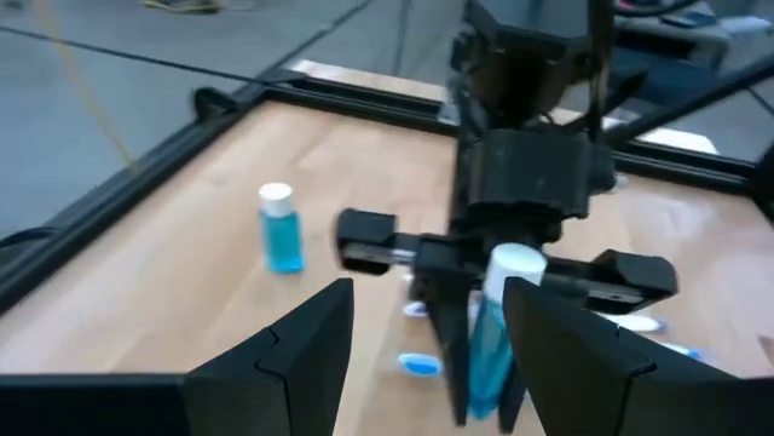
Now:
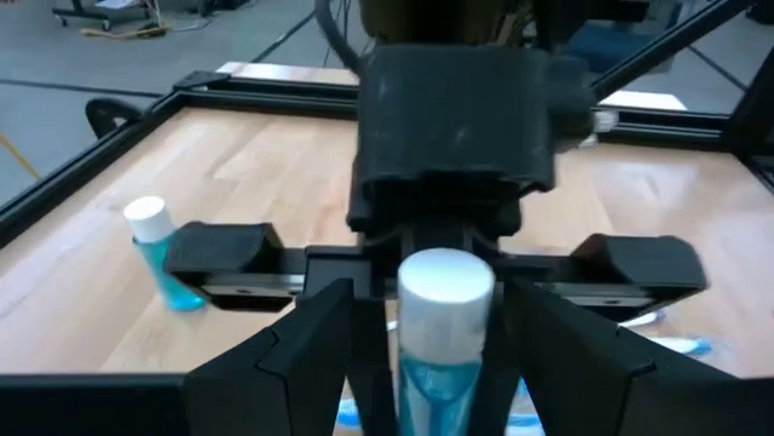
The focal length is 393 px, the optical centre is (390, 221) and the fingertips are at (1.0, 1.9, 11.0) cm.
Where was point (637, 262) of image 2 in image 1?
[635, 271]
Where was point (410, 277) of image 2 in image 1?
[499, 256]
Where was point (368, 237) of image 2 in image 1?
[459, 232]
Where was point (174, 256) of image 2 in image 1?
[342, 229]
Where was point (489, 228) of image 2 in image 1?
[538, 236]
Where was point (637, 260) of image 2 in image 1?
[635, 270]
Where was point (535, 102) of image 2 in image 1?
[582, 169]
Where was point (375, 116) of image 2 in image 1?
[493, 167]
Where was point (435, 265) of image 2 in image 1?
[513, 252]
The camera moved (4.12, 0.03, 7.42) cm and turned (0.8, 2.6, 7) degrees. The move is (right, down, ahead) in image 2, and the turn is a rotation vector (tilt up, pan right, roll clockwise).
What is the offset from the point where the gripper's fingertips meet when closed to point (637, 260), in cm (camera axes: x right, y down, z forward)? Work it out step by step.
In image 1: (635, 270)
Lens distortion: small, but the point shifts too little to triangulate reliably
Depth ~ 12.8 cm
Right of the camera ~ 8.2 cm
Down from the camera ~ 1.3 cm
From the fingertips = (right, down, depth) - fingertips = (8.2, 1.3, 12.8) - (1.0, 1.9, 11.0) = (7.2, -0.6, 1.8) cm
Between the fingers? no
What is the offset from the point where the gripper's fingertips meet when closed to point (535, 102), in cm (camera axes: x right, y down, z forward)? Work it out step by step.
In image 1: (582, 169)
Lens distortion: small
With the camera's turn undone = (582, 169) rotated by (-0.8, -2.6, -7) degrees = (553, 154)
Shift in y = 154 - 102 = 52 px
Pixels from centre = 154 - 221 = -67 px
Depth = (focal length * move down - pixels from centre * move ahead) / shift = (393 * 0.03 - (-67) * 7.42) / 52 = (11.79 - (-497.14)) / 52 = 508.93 / 52 = 9.8 cm
Right of the camera = (x - centre x) * depth / focal length = (535 - 390) * 9.8 / 393 = 3.6 cm
Down from the camera = (y - centre y) * depth / focal length = (102 - 221) * 9.8 / 393 = -3.0 cm
From the fingertips = (right, down, depth) - fingertips = (3.6, -3.0, 9.8) - (1.0, 1.9, 11.0) = (2.6, -4.9, -1.2) cm
Between the fingers? no
